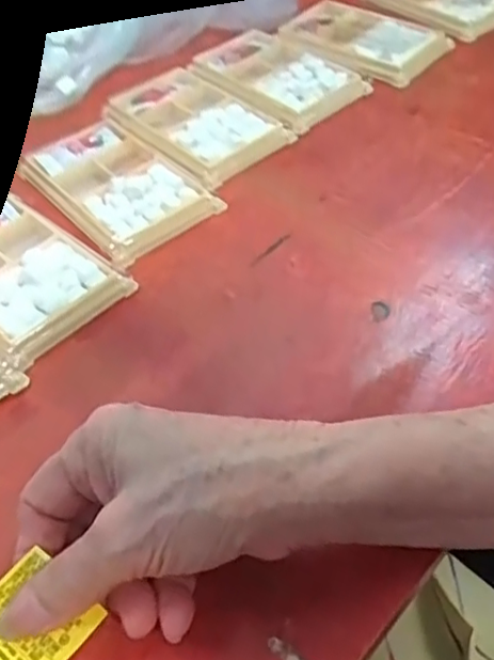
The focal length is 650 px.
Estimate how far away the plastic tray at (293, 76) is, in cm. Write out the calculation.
Opposite edges: (193, 60), (371, 92)
Physical size ≈ 13.9 cm
Apparent size = √((371 - 193)² + (92 - 60)²) = 181 px
Depth = focal length × physical size / apparent size = 650 × 13.9 / 181 = 49.9 cm
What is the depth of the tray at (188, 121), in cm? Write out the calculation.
Opposite edges: (104, 111), (296, 138)
Physical size ≈ 13.9 cm
Apparent size = √((296 - 104)² + (138 - 111)²) = 194 px
Depth = focal length × physical size / apparent size = 650 × 13.9 / 194 = 46.6 cm
